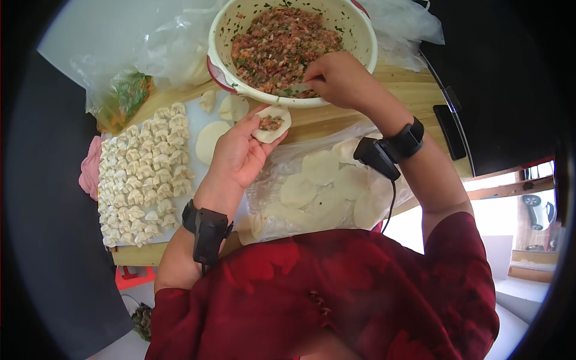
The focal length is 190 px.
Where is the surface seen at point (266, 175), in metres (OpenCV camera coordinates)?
(-0.039, -0.009, 0.349)

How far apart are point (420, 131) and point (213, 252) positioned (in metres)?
0.307

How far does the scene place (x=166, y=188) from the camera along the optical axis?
0.308m

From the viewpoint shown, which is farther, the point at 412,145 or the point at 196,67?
the point at 196,67

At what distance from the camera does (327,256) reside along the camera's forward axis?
0.732ft

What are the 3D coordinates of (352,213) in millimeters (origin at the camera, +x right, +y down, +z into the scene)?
(124, 64, 334)

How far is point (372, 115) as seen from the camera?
0.666 ft

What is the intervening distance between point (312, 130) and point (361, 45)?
217 millimetres

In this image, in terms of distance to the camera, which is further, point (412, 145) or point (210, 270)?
point (210, 270)

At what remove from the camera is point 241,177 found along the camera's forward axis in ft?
0.808

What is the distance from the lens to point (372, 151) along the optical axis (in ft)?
0.709

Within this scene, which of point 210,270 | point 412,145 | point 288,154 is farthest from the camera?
point 288,154

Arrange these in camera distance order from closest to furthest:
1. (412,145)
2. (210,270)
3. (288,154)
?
1. (412,145)
2. (210,270)
3. (288,154)

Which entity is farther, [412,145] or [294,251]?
[294,251]

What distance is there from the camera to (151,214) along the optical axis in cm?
30.4

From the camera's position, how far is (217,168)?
226 mm

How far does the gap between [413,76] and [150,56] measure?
665 millimetres

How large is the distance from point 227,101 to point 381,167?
327 mm

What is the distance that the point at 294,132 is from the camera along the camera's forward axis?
376 mm

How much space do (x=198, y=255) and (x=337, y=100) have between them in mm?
267

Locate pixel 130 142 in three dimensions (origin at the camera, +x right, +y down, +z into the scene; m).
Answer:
(-0.384, -0.091, 0.324)

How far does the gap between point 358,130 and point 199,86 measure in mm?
397

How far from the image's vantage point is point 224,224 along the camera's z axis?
0.201 meters
